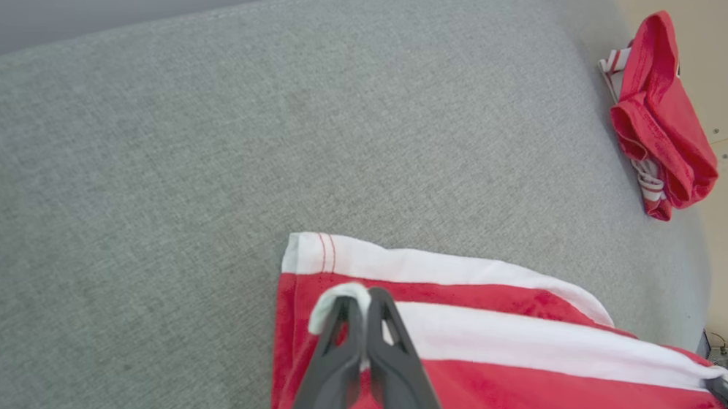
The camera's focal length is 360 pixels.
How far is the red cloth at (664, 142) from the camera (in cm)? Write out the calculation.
Real span ≈ 16.1 cm
Edge pixels: (632, 42), (685, 207)
Span in the image = √((685 − 632)² + (207 − 42)²) = 173 px
Distance = focal length × real span / span in the image = 360 × 16.1 / 173 = 33.5 cm
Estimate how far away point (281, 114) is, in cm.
18.0
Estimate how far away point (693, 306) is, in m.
0.345
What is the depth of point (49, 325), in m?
0.120
